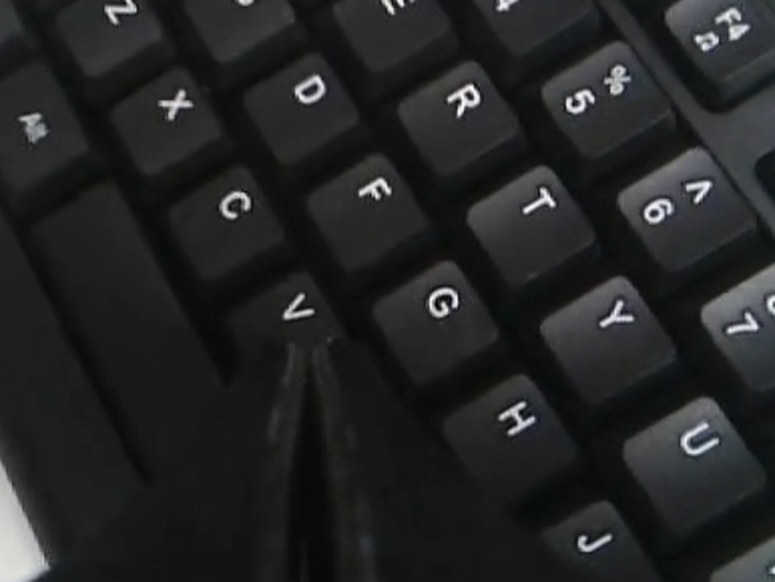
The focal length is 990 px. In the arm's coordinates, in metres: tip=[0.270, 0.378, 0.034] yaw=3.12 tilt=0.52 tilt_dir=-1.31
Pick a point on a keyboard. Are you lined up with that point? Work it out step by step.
Keyboard: at (436, 57)
Where the gripper would land: (323, 450)
Offset right in the image ~ 0.017 m
Offset up in the image ~ 0.057 m
Image right, in the arm's axes = (cos(yaw), sin(yaw)) = (cos(3.12), sin(3.12)) = (-1.000, 0.022)
Image up, in the arm's axes = (-sin(yaw), cos(yaw)) = (-0.022, -1.000)
Move = offset right * image right + offset up * image up = 0.017 * (-1.000, 0.022) + 0.057 * (-0.022, -1.000) = (-0.018, -0.057) m
Goal = tip + move = (0.270, 0.378) + (-0.018, -0.057) = (0.252, 0.321) m
Length of the move = sqrt((-0.018)**2 + (-0.057)**2) = 0.060 m
Lined up (within 0.02 m)? 0.060 >= 0.02, so no
